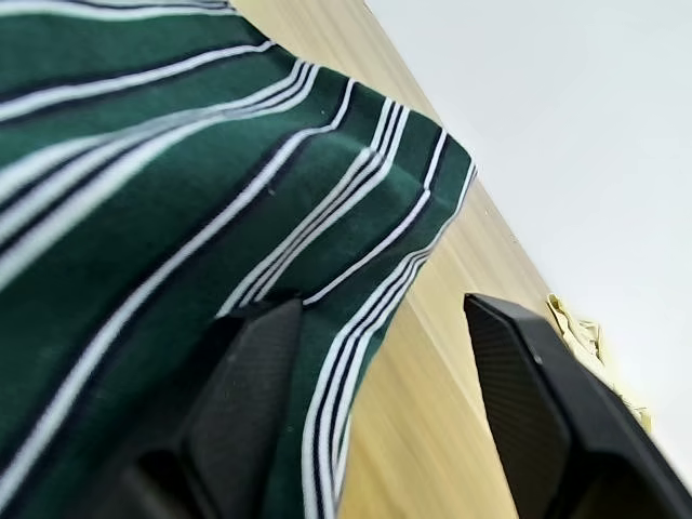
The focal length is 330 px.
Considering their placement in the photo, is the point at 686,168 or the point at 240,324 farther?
the point at 686,168

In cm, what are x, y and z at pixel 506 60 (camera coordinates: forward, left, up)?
(49.2, -23.9, 32.6)

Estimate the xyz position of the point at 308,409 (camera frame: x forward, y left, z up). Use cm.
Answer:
(9.3, 1.1, -3.7)

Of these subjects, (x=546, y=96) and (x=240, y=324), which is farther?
(x=546, y=96)

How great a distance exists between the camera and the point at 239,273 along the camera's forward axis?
87 millimetres

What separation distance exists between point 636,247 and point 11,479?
0.646 metres

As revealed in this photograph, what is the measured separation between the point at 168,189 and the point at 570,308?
2.012 ft

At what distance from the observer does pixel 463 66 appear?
519 mm

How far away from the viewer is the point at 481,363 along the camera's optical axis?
86 millimetres

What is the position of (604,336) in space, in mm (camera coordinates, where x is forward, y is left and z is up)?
(518, -407, -94)

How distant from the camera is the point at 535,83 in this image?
48.4 cm

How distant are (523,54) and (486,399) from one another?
57.9 cm

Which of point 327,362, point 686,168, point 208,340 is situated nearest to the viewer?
point 208,340

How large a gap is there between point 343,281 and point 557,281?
54.1cm

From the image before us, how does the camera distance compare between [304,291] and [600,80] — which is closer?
[304,291]

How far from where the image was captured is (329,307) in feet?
0.362

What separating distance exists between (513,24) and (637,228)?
347 millimetres

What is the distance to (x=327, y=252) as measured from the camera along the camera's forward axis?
0.371 ft

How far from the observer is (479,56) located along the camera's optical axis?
1.657 feet

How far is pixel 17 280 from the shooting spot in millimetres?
63

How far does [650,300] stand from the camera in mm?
481

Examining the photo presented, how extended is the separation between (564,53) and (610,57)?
0.057 m

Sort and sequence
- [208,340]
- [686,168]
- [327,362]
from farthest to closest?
[686,168] → [327,362] → [208,340]
